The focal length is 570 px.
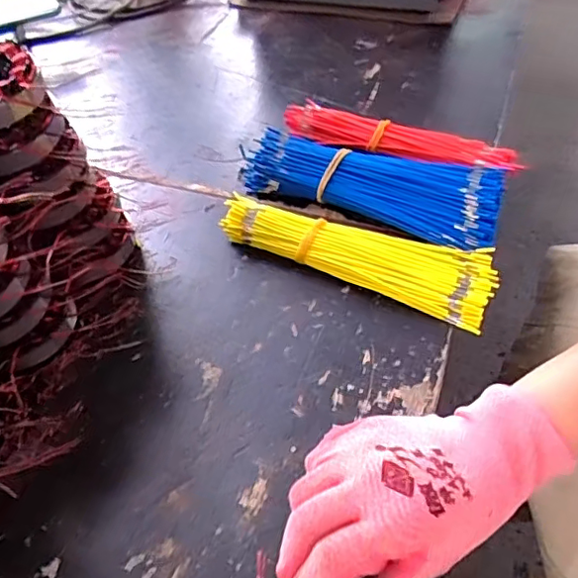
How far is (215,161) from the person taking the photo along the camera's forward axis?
0.61m

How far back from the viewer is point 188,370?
43.9 centimetres

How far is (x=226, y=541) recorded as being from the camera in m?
0.35

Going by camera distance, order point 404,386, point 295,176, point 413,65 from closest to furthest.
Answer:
point 404,386 → point 295,176 → point 413,65

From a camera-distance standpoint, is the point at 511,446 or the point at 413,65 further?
the point at 413,65

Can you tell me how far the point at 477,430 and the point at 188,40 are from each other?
742 millimetres

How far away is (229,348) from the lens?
0.45 meters

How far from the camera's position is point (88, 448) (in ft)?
1.31

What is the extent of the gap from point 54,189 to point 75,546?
0.814 ft

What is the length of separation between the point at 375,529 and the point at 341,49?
0.67 metres

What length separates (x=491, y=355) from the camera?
1084mm

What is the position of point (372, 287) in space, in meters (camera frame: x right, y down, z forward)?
(0.069, -0.001, 0.466)

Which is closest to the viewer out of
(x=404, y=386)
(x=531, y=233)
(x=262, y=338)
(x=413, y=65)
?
(x=404, y=386)

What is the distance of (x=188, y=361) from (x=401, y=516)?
0.24 meters

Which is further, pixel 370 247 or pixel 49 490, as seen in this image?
pixel 370 247

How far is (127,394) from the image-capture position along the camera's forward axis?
1.405 feet

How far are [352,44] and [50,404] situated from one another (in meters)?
0.61

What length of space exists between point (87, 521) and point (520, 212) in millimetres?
1212

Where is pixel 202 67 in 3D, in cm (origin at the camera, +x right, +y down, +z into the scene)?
(-11.7, -29.9, 76.7)

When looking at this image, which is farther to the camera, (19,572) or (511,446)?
(19,572)

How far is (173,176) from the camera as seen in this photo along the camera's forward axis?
1.951 ft

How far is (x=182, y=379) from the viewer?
43.4 cm

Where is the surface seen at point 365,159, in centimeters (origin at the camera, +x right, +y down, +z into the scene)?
(7.4, -12.4, 54.5)
